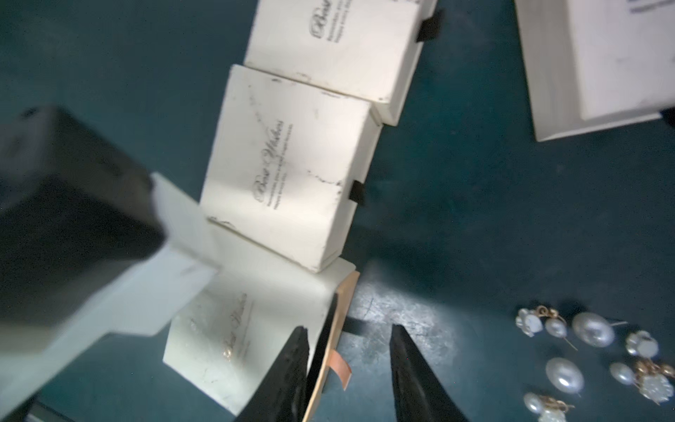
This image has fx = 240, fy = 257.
[INFO] the point at (320, 19) camera range (mm): 109
[INFO] the bench @ (475, 218) camera range (mm): 129
[INFO] the point at (301, 249) camera range (mm): 117
[INFO] the point at (524, 70) camera range (mm): 121
